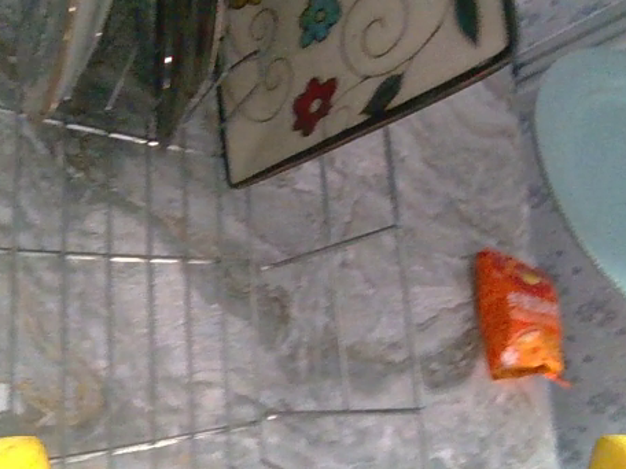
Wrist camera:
Is the camera more than 0.3 m away from the packet at pixel <518, 332>? Answer: yes
Is the camera more than 0.5 m away from point <618, 266>? Answer: no
Is the camera more than 0.2 m away from the square plate at pixel <358, 30>? Answer: yes
Is the camera more than 0.65 m away from point <379, 62>? Answer: no
Is the camera more than 0.2 m away from point <586, 148>? Answer: yes
Is the camera more than 0.9 m away from point <277, 261>? Answer: no
What is the depth value of point <608, 460>? No need to be exact. Answer: 0.08 m
depth check: point <427, 13> vs point <180, 443>, which is farther Answer: point <180, 443>
